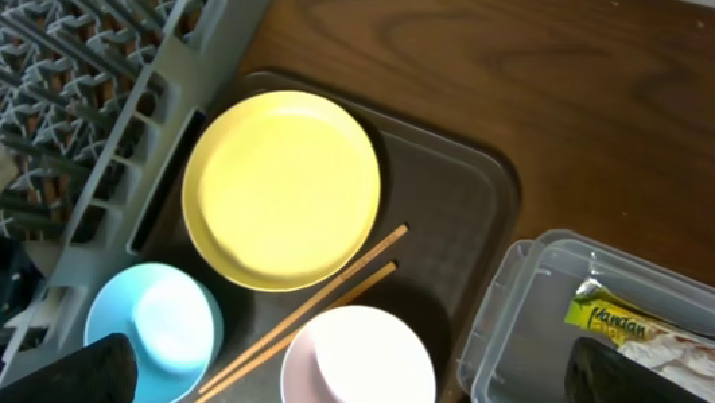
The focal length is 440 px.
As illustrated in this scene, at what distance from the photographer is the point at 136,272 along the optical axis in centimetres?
37.7

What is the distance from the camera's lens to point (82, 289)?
0.362 m

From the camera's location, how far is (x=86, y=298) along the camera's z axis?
1.202 feet

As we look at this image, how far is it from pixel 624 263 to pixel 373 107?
24.7 cm

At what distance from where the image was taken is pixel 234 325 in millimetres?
398

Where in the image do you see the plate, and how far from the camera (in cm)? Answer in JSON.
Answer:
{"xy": [282, 188], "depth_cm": 41.7}

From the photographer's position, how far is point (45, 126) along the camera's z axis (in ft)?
1.444

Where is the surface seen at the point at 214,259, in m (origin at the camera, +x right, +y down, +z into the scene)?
(-0.133, 0.054, 0.401)

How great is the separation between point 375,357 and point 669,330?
23.0 cm

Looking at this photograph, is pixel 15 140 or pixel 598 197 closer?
pixel 598 197

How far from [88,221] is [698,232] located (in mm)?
502

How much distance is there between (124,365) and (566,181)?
0.382m

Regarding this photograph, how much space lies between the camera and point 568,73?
1.335ft

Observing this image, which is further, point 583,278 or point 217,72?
point 217,72

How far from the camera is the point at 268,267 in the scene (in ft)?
1.325

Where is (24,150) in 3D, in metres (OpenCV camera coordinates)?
(-0.335, -0.052, 0.428)

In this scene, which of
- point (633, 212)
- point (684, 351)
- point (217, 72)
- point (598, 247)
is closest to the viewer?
point (598, 247)

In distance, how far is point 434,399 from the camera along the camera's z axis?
0.329 meters
